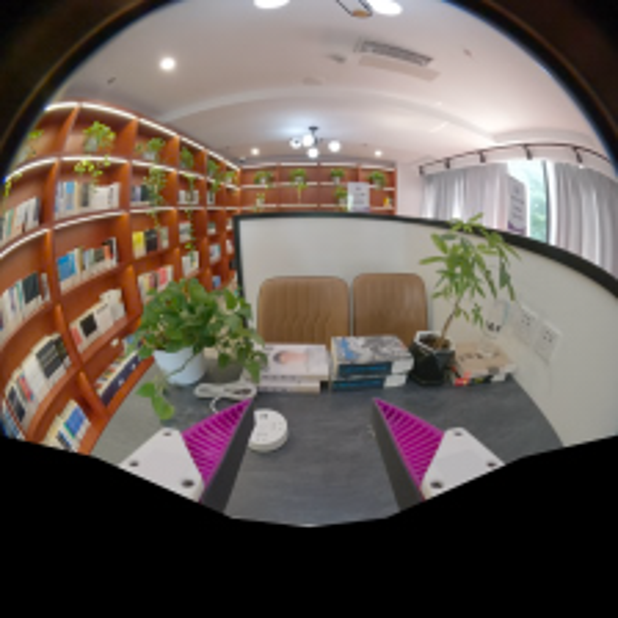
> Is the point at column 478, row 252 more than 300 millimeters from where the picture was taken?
yes
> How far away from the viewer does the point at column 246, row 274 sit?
around 1618 millimeters
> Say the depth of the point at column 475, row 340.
around 808 millimeters
